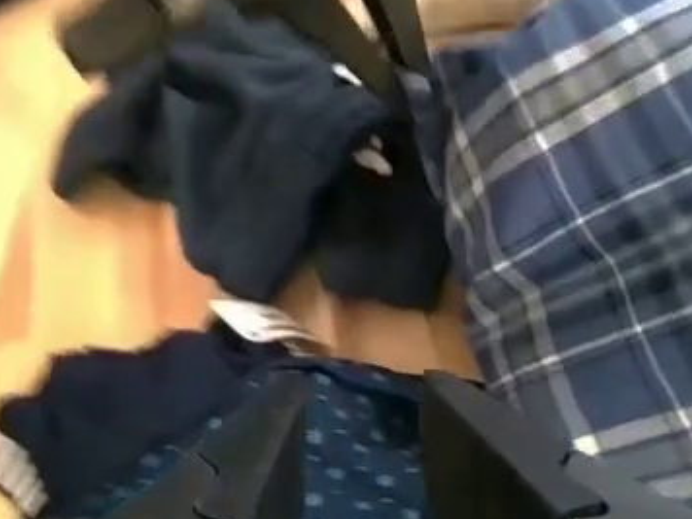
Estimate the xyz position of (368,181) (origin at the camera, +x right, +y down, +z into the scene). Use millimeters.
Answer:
(10, -37, 307)

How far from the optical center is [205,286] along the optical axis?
33.9cm

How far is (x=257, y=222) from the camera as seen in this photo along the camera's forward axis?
307 mm

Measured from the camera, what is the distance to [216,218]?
1.026 feet

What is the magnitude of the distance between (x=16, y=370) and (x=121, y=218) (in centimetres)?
10.8

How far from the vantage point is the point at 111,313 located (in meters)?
0.349

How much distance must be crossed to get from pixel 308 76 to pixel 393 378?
0.537 feet

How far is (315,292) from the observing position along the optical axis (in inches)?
12.39

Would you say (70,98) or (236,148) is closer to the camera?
(236,148)

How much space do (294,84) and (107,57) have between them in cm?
13.3

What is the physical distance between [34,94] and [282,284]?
29.9 cm

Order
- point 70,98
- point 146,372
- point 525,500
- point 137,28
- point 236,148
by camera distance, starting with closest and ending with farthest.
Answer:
point 525,500 → point 137,28 → point 146,372 → point 236,148 → point 70,98

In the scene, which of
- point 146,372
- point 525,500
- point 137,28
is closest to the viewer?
point 525,500

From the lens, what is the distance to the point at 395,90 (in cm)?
23.2

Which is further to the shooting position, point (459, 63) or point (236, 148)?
point (236, 148)

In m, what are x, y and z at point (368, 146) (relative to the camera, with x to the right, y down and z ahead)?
(0.010, -0.052, 0.299)

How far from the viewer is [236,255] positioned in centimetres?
30.7

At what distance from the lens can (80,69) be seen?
203mm

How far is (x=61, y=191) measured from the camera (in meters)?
0.393

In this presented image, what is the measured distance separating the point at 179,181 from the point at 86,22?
125 mm

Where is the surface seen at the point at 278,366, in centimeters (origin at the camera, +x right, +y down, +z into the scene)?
(-2.7, 4.3, 24.9)

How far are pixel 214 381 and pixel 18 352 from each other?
17.9 centimetres

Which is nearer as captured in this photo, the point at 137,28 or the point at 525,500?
the point at 525,500
